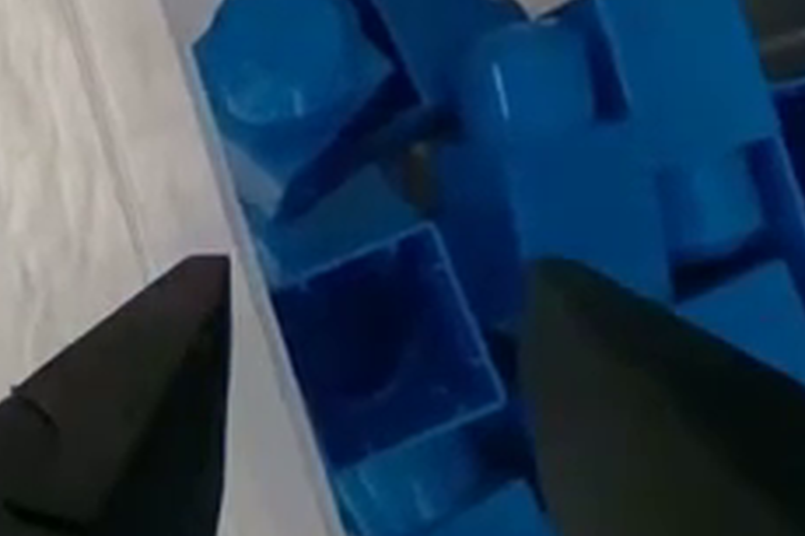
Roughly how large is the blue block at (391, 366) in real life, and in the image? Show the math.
Actual size ≈ 3.5 cm
Endpoints: (347, 256), (419, 435)
Apparent size = √((419 − 347)² + (435 − 256)²) = 193 px
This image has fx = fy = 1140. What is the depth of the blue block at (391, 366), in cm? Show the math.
Depth = focal length × actual size / apparent size = 1140 × 3.5 / 193 = 20.7 cm
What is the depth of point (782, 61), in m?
0.291
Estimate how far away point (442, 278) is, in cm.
21.2
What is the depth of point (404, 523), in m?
0.209
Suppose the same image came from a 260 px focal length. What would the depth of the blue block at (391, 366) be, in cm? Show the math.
Depth = focal length × actual size / apparent size = 260 × 3.5 / 193 = 4.7 cm
